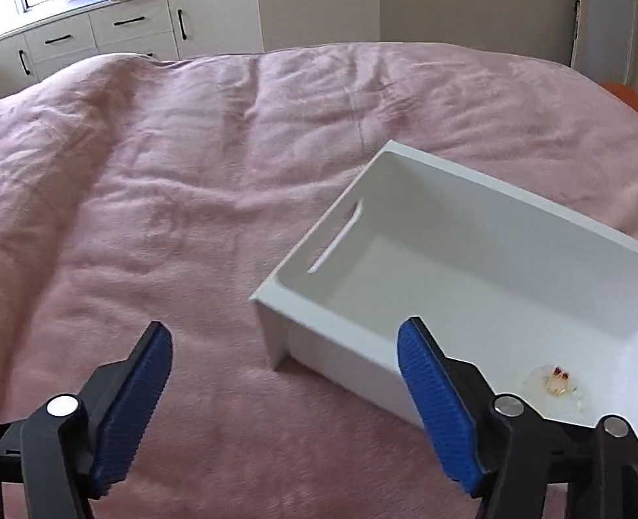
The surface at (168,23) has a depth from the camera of 130.5 cm.
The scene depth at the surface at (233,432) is 25.9 cm.
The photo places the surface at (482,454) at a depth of 6.9 cm.
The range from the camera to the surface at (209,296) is 33.5 cm.
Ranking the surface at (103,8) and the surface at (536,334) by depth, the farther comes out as the surface at (103,8).
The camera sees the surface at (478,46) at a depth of 123.1 cm.
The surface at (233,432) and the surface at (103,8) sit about 167.3 cm from each other.
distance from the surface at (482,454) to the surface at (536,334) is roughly 29.1 cm
